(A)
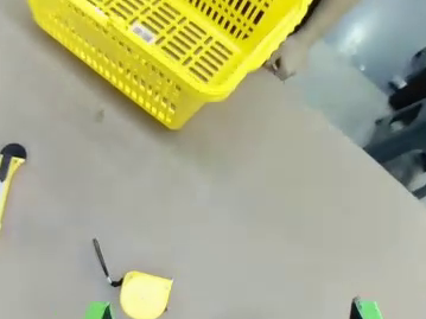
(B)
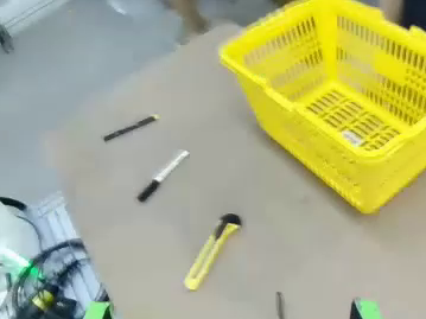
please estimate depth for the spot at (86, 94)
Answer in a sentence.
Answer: The depth of the spot at (86, 94) is 271.3 cm.
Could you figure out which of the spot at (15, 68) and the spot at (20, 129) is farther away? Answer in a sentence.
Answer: Between the spot at (15, 68) and the spot at (20, 129), the object deeper in the scene is the spot at (15, 68).
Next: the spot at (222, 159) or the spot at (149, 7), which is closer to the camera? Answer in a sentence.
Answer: Weighing the spot at (222, 159) against the spot at (149, 7) for camera distance, the nearer is the spot at (222, 159).
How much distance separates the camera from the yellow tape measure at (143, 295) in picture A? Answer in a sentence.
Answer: The estimated depth of the yellow tape measure at (143, 295) in picture A from the camera is 49.7 cm.
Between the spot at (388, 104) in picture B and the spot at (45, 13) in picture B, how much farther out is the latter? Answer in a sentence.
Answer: The distance from the camera to the spot at (45, 13) in picture B minus the distance to the spot at (388, 104) in picture B comes out to 309.0 cm.
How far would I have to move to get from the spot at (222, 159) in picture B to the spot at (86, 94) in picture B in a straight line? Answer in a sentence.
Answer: The actual distance between the spot at (222, 159) in picture B and the spot at (86, 94) in picture B is close to 213.4 cm.
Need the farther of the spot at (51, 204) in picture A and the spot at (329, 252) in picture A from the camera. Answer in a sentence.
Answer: Between the spot at (329, 252) in picture A and the spot at (51, 204) in picture A, the one that lies farther from the camera is the spot at (329, 252) in picture A.
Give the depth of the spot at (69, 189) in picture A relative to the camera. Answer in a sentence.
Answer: The z-distance from the camera to the spot at (69, 189) in picture A is 53.8 cm.
